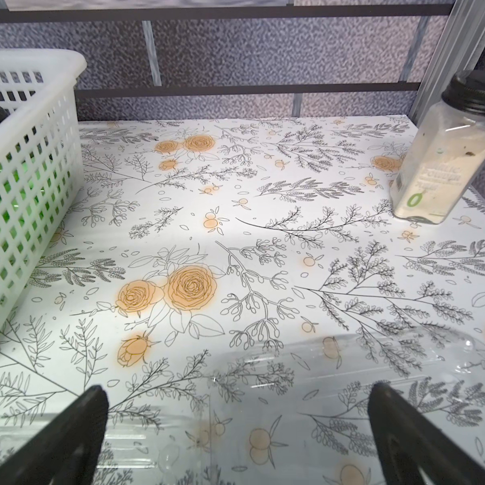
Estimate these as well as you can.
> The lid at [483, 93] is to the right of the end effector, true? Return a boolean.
true
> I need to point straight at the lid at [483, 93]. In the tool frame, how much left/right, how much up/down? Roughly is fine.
The in-plane displacement from the gripper axis to the lid at [483, 93] amounts to 17 centimetres to the right and 9 centimetres up.
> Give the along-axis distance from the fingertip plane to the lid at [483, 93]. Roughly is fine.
Along where the gripper points, the separation between its tips and the lid at [483, 93] is 15 centimetres.
